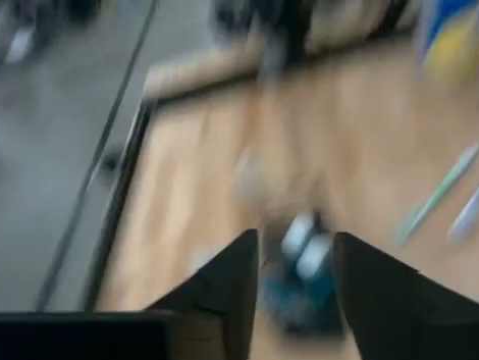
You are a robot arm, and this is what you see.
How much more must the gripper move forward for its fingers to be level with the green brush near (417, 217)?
30.3cm.

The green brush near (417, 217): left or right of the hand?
Right.

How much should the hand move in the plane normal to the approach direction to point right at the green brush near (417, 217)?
19.0cm right, 13.4cm down.

